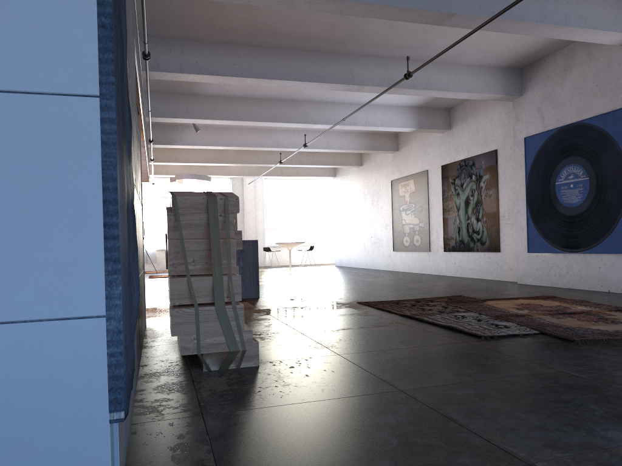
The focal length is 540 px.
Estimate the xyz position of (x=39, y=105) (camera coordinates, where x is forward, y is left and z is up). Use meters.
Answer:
(1.66, 0.91, 0.43)

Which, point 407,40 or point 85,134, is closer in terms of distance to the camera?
point 85,134

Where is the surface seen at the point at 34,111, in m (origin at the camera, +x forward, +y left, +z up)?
(1.66, 0.92, 0.41)

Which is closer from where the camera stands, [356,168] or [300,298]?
[300,298]

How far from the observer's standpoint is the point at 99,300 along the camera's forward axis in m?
1.71

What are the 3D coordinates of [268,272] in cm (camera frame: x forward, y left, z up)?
(1767, 216, -90)

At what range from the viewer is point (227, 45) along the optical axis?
824cm

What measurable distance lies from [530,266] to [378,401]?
25.3 feet

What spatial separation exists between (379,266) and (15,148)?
1560 cm

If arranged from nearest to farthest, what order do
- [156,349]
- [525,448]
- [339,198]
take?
[525,448]
[156,349]
[339,198]

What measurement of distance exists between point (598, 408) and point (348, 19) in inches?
249

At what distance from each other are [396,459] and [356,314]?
4.32m

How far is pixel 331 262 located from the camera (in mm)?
23940

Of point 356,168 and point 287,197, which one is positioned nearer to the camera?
point 356,168

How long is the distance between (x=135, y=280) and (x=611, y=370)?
2.88 meters

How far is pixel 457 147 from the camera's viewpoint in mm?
12462

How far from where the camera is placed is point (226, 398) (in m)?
3.01

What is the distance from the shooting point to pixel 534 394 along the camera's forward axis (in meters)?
2.92

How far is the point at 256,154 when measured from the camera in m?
17.1

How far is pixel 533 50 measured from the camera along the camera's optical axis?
29.2ft

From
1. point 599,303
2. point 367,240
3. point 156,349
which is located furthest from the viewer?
point 367,240

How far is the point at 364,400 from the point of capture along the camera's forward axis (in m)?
2.89

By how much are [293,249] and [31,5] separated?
857 inches
